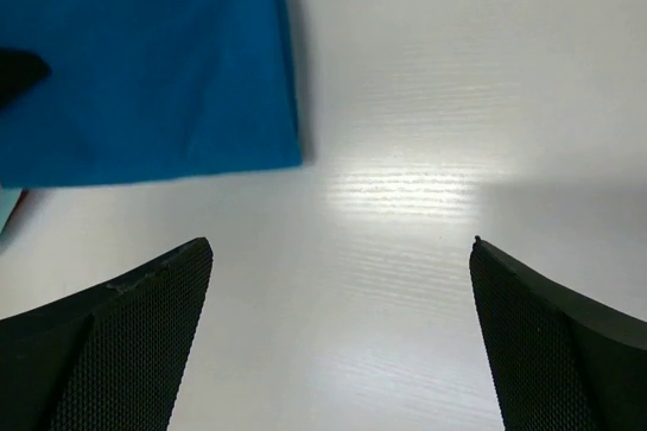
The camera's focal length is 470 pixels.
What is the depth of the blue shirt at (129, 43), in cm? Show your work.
Actual size ≈ 17.9 cm
Edges: (9, 48), (290, 37)
Apparent size = √((290 - 9)² + (48 - 37)²) = 281 px
Distance from the camera = focal length × actual size / apparent size = 470 × 17.9 / 281 = 29.9 cm
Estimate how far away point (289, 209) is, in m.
0.37
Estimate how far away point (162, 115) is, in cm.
34.1
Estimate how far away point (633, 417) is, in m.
0.06
